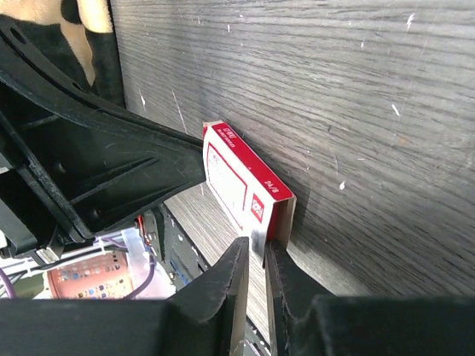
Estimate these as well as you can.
Q1. How far is it, along the gripper's heading, from the fingertips to the box located at (257, 201)? (in metres)
A1. 0.009 m

Q2. am I lined up on the box located at (257, 201) to within 0.009 m
Return a boolean.
A2. false

